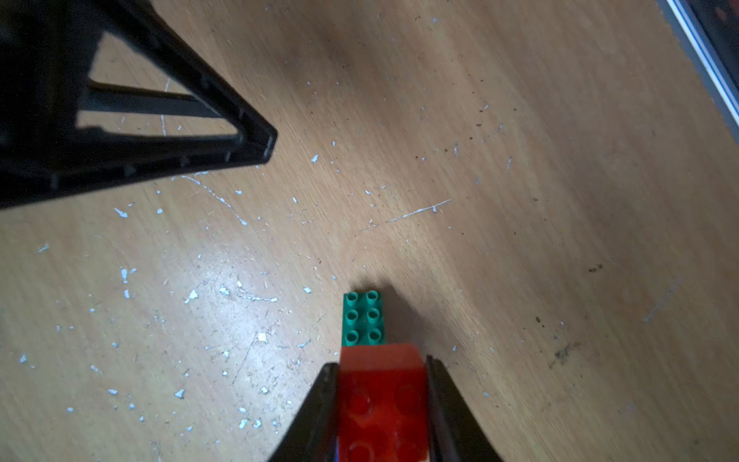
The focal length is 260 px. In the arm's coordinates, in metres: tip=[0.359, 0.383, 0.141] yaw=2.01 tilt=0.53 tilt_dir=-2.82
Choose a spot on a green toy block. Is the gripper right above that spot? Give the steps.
Green toy block: at (363, 326)
Going straight down, the gripper lands at: (373, 377)
Gap right in the image ≈ -0.002 m
Gap up in the image ≈ -0.010 m (measured in the arm's xy plane; from this camera angle, the point appears above the landing spot)
Image right, in the arm's axes = (cos(yaw), sin(yaw)) = (cos(2.01), sin(2.01)) = (-0.425, 0.905)
Image up, in the arm's axes = (-sin(yaw), cos(yaw)) = (-0.905, -0.425)
Move = gap right × image right + gap up × image up = -0.002 × (-0.425, 0.905) + (-0.010) × (-0.905, -0.425) = (0.010, 0.002) m
Target = tip + move = (0.359, 0.383) + (0.010, 0.002) = (0.369, 0.385) m
Distance to move = √(0.010² + 0.002²) = 0.010 m
Lined up (within 0.02 m)? 0.010 < 0.02, so yes
